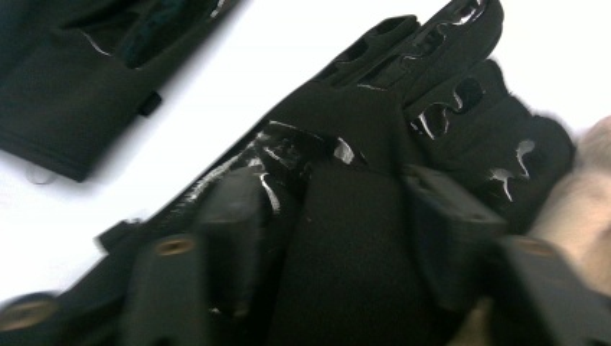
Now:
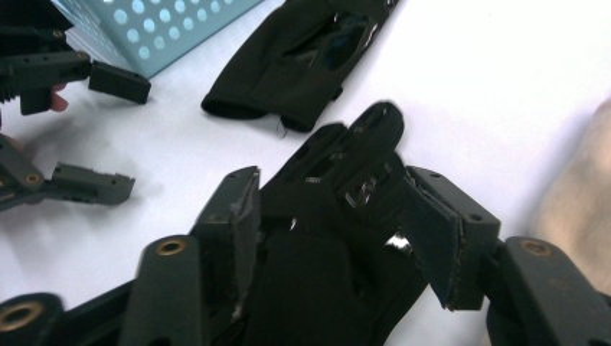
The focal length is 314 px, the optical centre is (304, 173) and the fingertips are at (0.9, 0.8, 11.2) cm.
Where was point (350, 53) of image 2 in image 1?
[177, 34]
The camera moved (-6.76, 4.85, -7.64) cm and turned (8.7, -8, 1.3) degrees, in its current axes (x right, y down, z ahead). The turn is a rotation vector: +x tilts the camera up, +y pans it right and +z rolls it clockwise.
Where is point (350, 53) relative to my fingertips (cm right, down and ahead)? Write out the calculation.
In image 1: (177, 34)
Lens distortion: small
With the camera's turn undone = (177, 34) rotated by (-8.7, 8, -1.3) degrees = (228, 95)
Shift in x = 228 - 350 = -122 px
Pixels from centre = 228 - 304 = -76 px
Depth = (focal length * move right - pixels from centre * move ahead) / shift = (314 * (-6.76) - (-76) * (-7.64)) / (-122) = (-2122.64 - 580.64) / (-122) = -2703.28 / (-122) = 22.2 cm
Right of the camera = (x - centre x) * depth / focal length = (350 - 304) * 22.2 / 314 = 3.3 cm
Down from the camera = (y - centre y) * depth / focal length = (53 - 173) * 22.2 / 314 = -8.5 cm
From the fingertips = (right, down, depth) - fingertips = (3.3, -8.5, 22.2) - (0.9, 0.8, 11.2) = (2.4, -9.3, 11.0) cm
Would closing now pinch that exact spot? no
